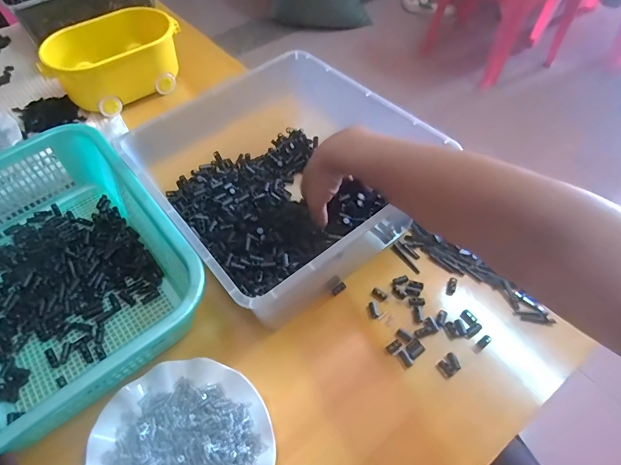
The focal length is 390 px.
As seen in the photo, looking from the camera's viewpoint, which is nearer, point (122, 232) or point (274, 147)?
point (122, 232)

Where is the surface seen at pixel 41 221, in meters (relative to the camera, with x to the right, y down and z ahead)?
(-0.404, -0.017, 0.562)

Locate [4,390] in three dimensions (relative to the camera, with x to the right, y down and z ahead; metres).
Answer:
(-0.349, 0.180, 0.424)

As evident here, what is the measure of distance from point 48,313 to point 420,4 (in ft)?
6.32

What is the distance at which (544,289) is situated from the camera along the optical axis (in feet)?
0.92

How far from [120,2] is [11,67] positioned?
0.28 meters

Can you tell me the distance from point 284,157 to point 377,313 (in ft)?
0.93

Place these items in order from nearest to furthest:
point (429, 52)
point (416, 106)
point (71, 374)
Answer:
point (71, 374), point (429, 52), point (416, 106)

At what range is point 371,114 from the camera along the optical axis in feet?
1.72

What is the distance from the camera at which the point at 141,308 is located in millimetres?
484

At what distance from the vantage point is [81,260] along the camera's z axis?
1.693ft

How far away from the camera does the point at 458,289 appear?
504mm

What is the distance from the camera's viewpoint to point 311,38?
6.014 ft

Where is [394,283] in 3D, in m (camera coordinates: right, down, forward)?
(0.104, 0.064, 0.505)

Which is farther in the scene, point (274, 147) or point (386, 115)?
point (274, 147)

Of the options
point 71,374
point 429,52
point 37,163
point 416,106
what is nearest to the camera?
point 71,374

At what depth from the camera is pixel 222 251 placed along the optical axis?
49.1 cm

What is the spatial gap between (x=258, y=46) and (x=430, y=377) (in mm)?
1739

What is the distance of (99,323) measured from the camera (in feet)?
1.54

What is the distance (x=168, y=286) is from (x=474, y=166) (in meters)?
0.38

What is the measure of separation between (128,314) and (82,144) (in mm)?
271

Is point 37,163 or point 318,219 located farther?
point 37,163

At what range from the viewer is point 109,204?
0.58 metres
